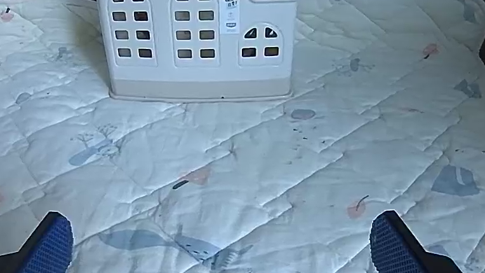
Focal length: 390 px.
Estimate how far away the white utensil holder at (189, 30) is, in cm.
37.8
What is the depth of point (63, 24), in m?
0.527
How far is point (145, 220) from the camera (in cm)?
26.5
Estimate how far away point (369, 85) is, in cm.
41.6
